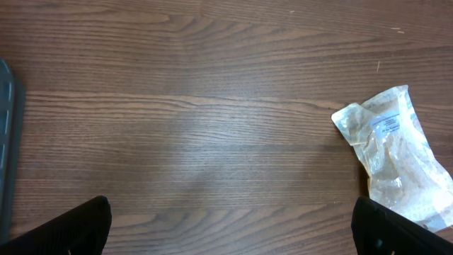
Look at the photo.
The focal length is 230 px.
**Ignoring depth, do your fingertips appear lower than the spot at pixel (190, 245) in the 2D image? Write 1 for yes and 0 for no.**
0

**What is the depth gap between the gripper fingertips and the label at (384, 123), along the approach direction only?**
258 mm

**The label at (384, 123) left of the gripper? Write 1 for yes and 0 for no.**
0

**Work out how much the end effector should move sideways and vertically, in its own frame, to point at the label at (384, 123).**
right 249 mm / down 80 mm

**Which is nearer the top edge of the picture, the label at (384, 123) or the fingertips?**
the label at (384, 123)

